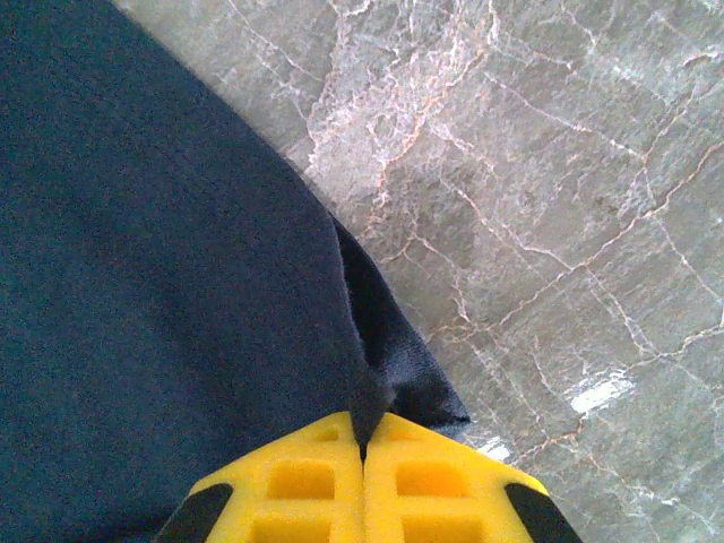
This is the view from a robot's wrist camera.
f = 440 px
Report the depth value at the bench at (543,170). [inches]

~4.2 in

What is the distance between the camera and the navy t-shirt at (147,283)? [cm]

~12.0 cm

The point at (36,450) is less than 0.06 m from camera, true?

no

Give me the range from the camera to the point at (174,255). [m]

~0.117 m

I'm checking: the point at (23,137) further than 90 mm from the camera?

yes

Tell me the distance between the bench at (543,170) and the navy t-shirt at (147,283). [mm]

~107 mm

